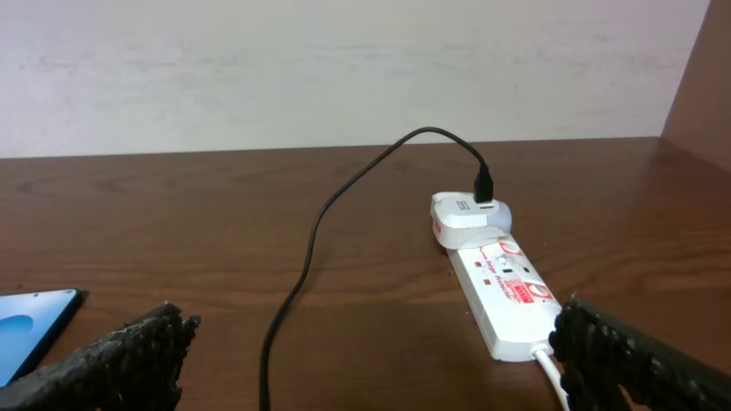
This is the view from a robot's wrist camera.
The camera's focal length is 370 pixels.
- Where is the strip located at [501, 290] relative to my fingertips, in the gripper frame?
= right 0.113 meters, down 0.118 meters and forward 0.173 meters
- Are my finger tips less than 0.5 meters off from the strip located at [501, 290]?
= yes
